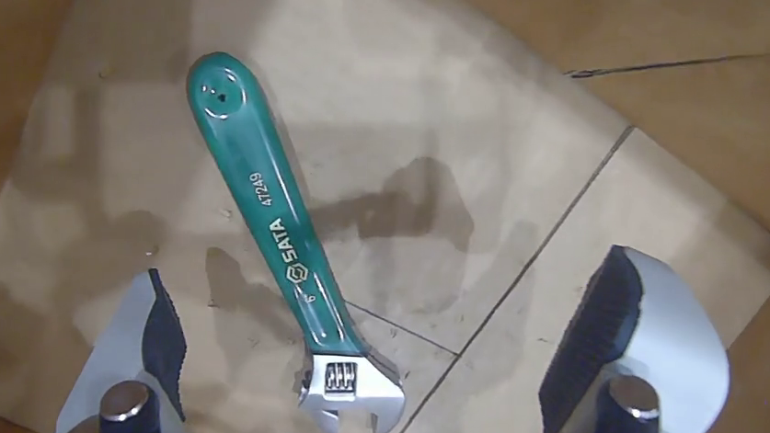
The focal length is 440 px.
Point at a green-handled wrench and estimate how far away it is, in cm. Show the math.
Position in the image: (345, 374)
Edges: (193, 66), (358, 408)
Span in pixels = sqrt((358 - 193)**2 + (408 - 66)**2) = 380 px
True span ~ 14.1 cm
Depth = focal length * true span / span in pixels = 440 * 14.1 / 380 = 16.3 cm
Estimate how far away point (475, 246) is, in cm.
16.8
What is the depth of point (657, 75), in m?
0.12
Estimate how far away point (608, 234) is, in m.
0.17
